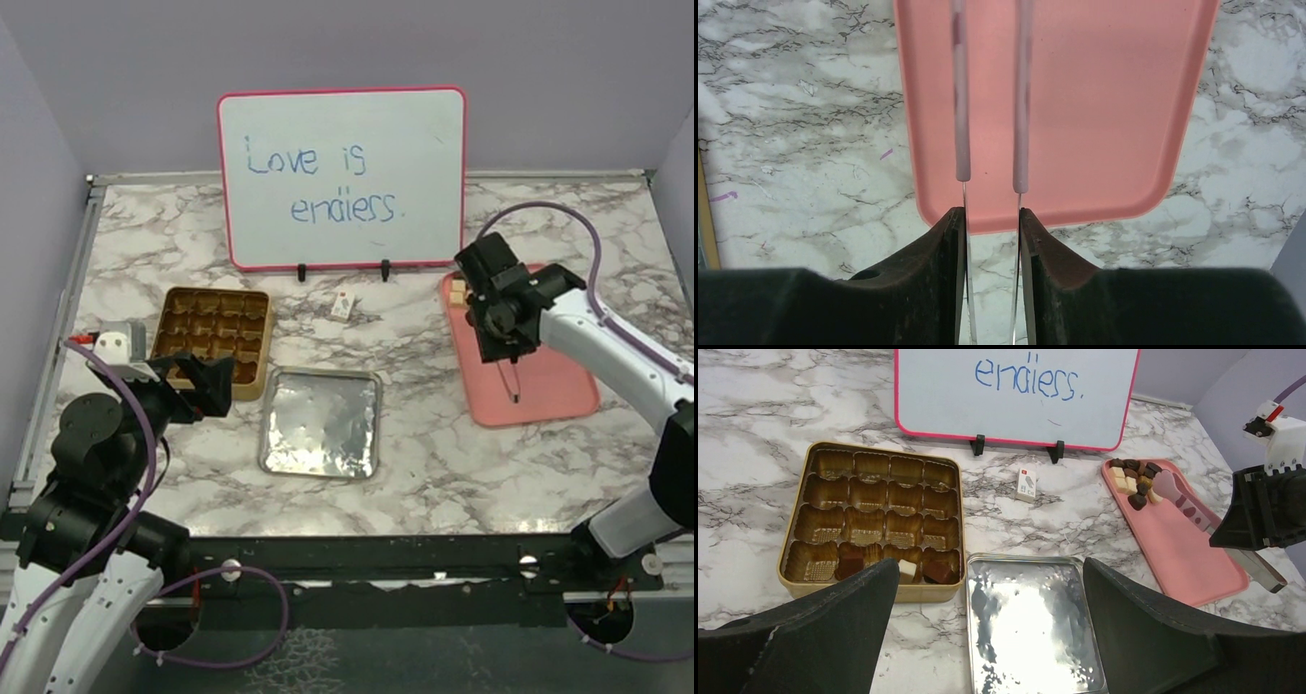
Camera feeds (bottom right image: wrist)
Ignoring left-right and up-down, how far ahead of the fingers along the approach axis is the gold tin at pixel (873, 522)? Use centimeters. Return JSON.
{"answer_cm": 16.2}
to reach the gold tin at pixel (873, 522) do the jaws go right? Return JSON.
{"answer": false}
